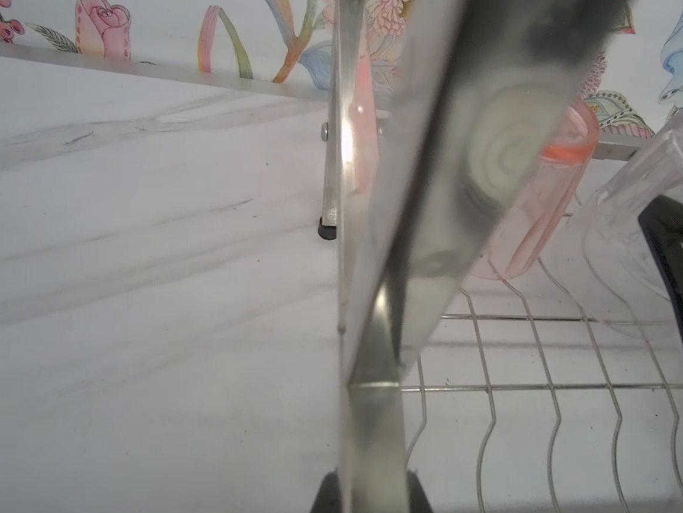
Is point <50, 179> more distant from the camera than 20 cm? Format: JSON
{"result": true}
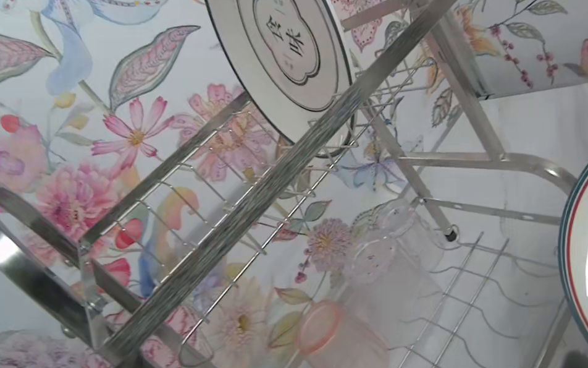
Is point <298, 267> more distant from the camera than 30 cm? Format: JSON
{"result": true}
